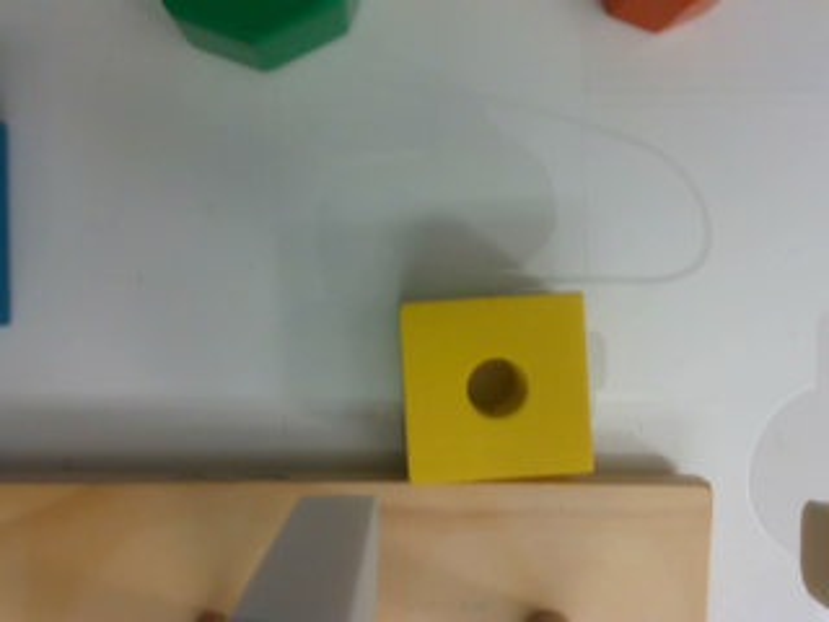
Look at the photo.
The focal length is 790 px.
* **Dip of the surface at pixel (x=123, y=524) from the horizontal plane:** 4 degrees
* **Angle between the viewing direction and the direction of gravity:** 3 degrees
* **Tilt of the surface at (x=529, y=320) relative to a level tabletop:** 1 degree
